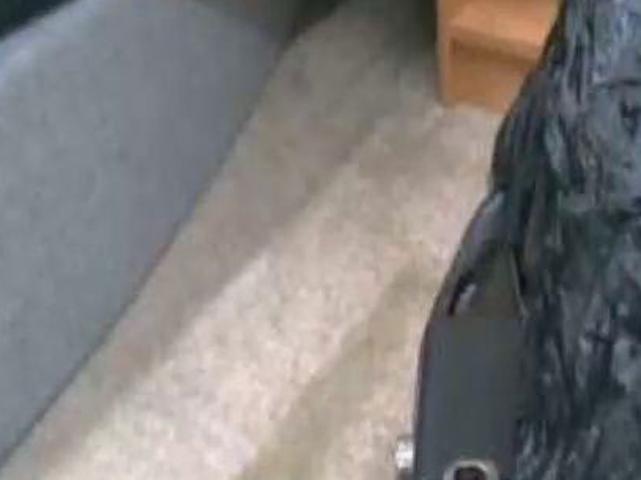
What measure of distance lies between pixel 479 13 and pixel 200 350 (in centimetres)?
37.1

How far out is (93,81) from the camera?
56.7cm

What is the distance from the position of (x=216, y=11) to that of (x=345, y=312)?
0.260 meters

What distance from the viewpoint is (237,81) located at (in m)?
0.773

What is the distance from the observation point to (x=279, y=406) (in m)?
0.536

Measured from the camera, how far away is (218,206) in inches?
27.97

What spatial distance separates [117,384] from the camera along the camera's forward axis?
0.575 meters

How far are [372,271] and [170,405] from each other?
0.171 meters

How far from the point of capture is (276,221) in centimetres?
68.5

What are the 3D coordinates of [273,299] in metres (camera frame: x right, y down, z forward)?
(-0.034, 0.035, 0.613)

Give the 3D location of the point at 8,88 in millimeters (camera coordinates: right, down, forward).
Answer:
(-183, -67, 507)

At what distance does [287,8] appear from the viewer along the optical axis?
91.0cm

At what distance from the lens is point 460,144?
0.731 m

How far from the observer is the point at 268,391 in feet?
1.796

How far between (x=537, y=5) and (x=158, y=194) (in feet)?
1.273

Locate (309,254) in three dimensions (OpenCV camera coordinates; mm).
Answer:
(-7, 9, 647)

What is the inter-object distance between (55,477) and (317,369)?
0.174 meters
